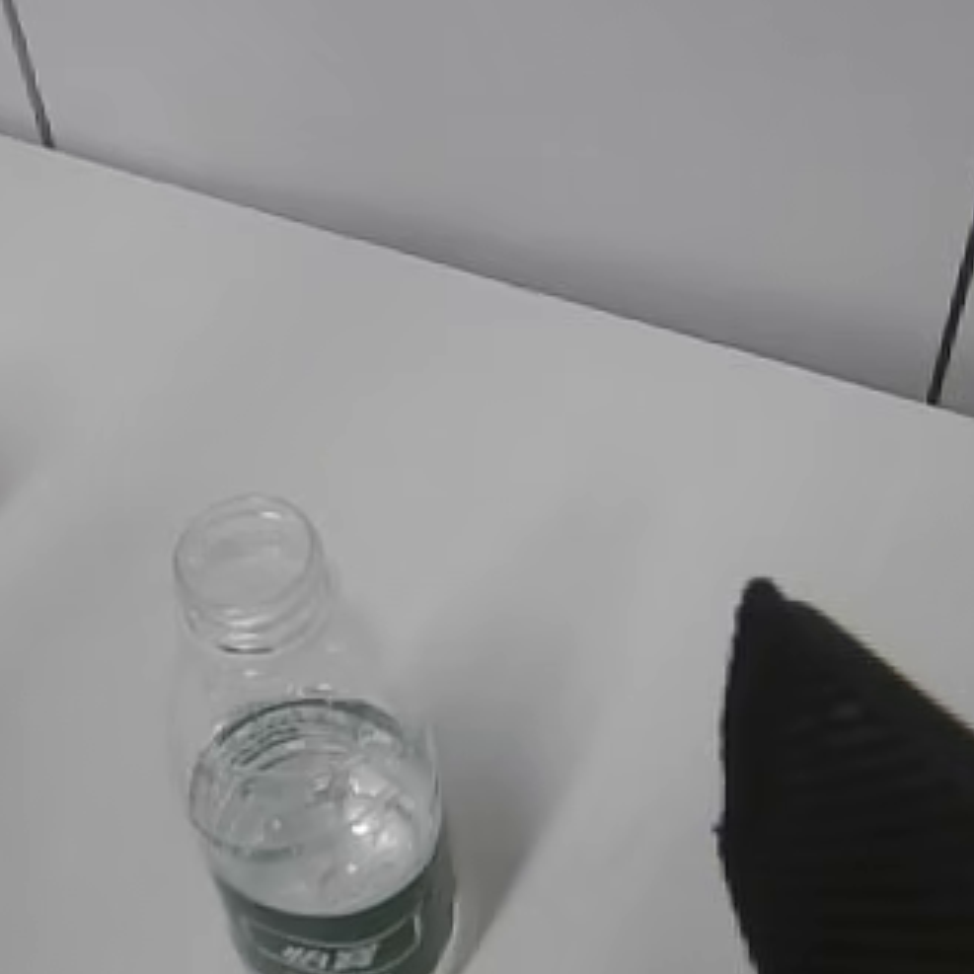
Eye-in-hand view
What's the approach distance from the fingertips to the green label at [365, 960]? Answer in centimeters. 15.4cm from the fingertips.
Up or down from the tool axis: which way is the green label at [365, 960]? The gripper should go down.
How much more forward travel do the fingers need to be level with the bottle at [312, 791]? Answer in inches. About 5.7in, forward only.
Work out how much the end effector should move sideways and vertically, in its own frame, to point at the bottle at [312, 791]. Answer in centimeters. It's 0.4cm to the left and 13.6cm down in the gripper's frame.
